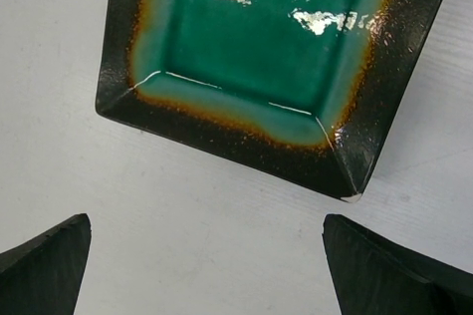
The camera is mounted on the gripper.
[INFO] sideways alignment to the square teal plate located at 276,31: 46 millimeters to the right.
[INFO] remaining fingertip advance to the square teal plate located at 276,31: 148 millimeters.
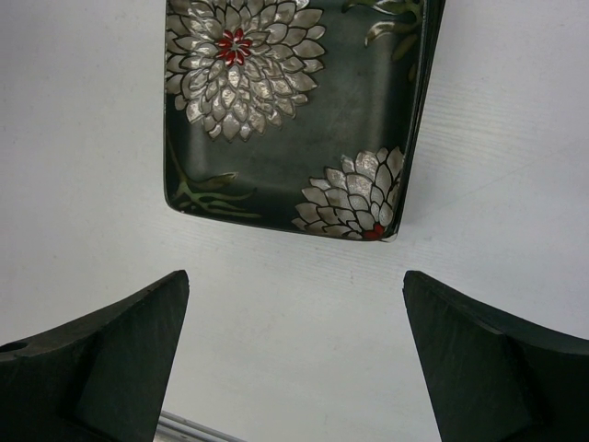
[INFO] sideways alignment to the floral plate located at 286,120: 6 millimeters to the left.
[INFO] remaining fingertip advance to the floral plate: 162 millimeters.
